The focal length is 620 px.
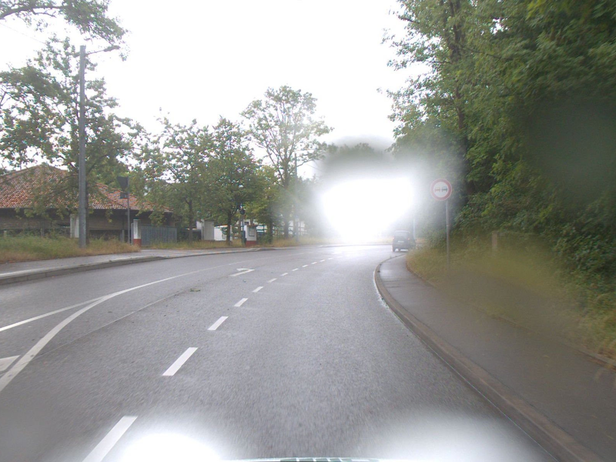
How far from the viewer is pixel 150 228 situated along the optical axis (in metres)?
41.7

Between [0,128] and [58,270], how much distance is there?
7.92m

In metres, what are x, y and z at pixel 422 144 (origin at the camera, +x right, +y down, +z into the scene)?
(3.56, -2.58, 19.38)

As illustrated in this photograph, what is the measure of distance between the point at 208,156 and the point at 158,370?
35.8m

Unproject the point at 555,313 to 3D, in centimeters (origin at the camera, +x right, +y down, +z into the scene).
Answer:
(334, 106, 848)

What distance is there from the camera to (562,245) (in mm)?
11391

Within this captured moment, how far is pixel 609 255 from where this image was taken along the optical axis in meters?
10.2

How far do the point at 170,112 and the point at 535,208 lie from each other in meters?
31.2

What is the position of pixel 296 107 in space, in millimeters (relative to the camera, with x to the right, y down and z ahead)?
(-1190, -12048, 63570)

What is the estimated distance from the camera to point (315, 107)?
65.5m

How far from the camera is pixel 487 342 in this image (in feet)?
26.2

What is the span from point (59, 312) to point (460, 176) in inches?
537

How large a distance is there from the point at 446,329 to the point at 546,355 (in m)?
2.22

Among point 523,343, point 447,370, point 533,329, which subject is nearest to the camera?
point 447,370

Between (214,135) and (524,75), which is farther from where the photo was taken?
(214,135)

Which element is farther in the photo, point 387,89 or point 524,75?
point 387,89

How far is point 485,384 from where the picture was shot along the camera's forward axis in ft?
20.5

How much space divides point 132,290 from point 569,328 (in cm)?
997

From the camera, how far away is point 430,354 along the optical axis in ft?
26.6

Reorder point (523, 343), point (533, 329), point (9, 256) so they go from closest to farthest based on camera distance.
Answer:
point (523, 343) → point (533, 329) → point (9, 256)

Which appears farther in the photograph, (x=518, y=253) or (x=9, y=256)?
(x=9, y=256)

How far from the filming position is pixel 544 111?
1024 cm

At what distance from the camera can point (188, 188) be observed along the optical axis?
3948 cm
